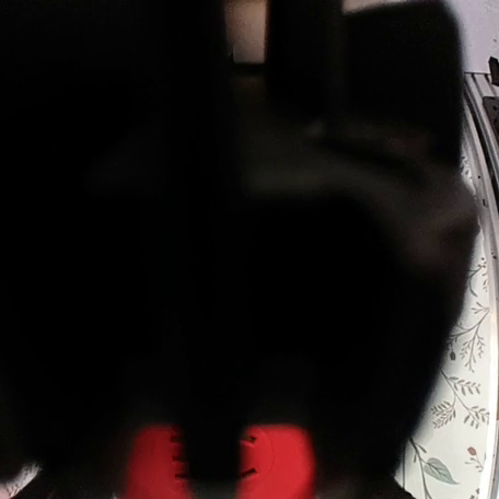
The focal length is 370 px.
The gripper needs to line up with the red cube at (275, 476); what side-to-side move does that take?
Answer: 16 millimetres to the right
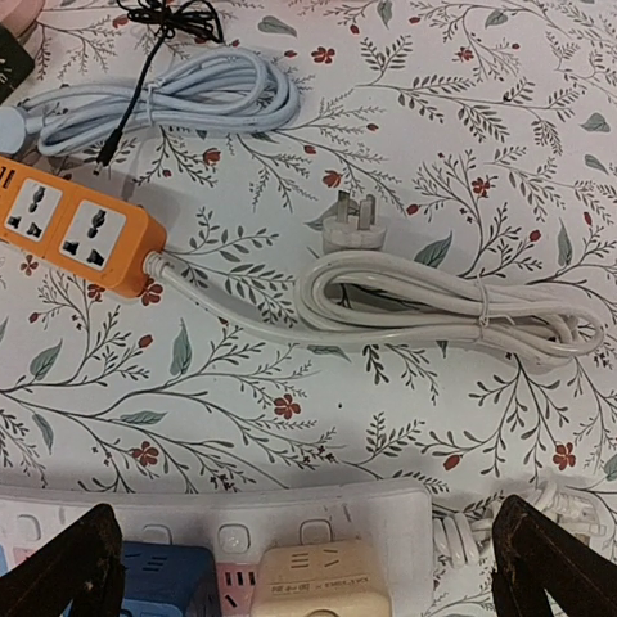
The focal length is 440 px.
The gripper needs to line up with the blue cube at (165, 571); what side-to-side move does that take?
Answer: 63 millimetres to the left
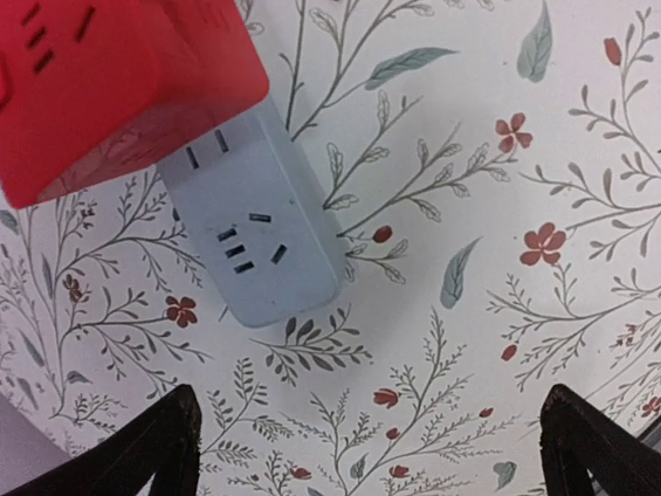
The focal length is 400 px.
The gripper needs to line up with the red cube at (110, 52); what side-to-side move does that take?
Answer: 48 millimetres to the left
